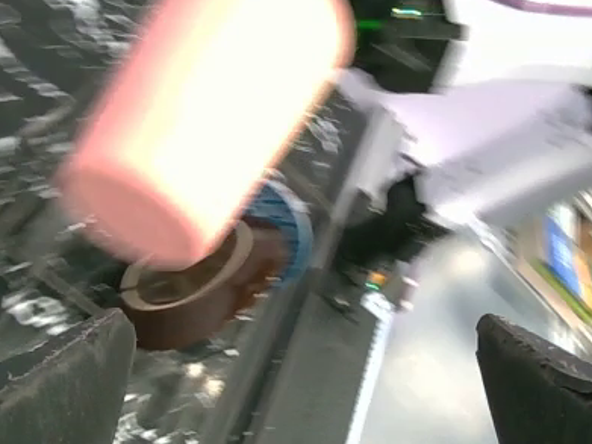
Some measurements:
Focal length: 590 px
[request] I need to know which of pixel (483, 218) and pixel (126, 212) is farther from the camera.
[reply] pixel (483, 218)
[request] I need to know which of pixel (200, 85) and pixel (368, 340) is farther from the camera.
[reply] pixel (368, 340)
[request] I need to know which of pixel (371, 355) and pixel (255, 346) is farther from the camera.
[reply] pixel (371, 355)
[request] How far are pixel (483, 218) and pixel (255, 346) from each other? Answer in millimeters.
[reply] 574 mm
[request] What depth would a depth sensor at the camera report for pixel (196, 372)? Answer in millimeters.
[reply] 552 mm
